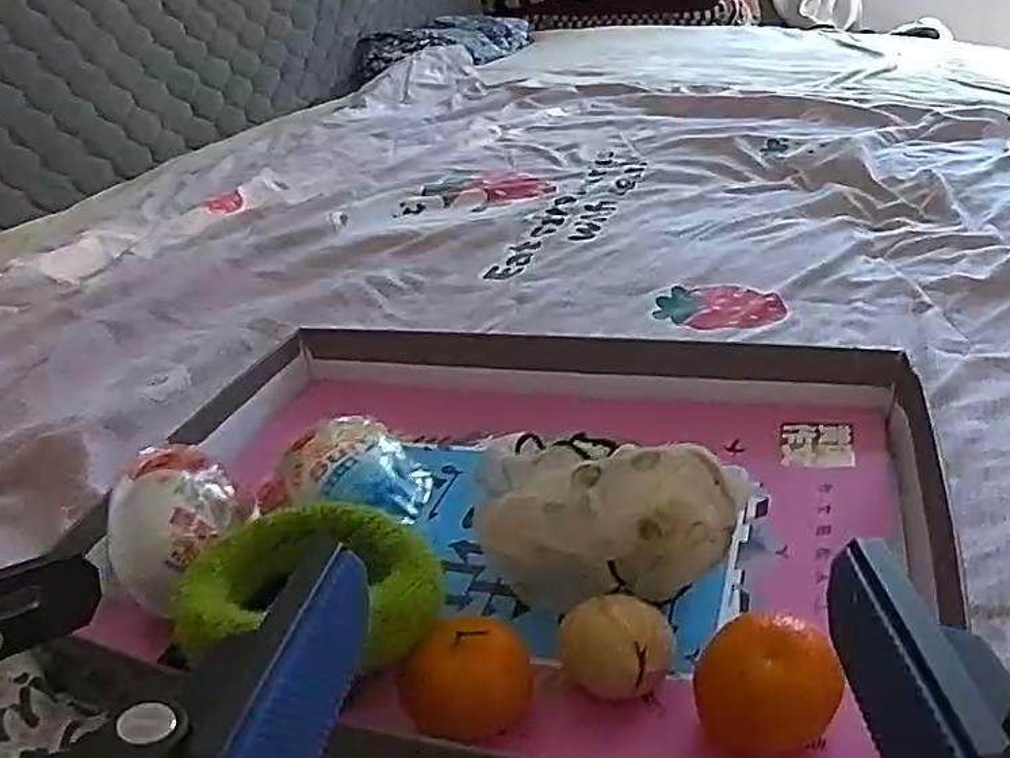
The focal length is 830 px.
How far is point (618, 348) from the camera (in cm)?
38.1
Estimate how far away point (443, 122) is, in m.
0.876
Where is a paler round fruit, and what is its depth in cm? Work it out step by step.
Pixel: (616, 646)
Endpoints: (558, 649), (673, 649)
Size in the image = 673 - 558 = 115 px
True size: about 3.2 cm
Distance from the camera = focal length * true size / size in the image = 830 * 3.2 / 115 = 23.1 cm
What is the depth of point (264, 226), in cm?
61.0
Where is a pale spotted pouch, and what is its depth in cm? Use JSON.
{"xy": [607, 515], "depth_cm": 23.6}
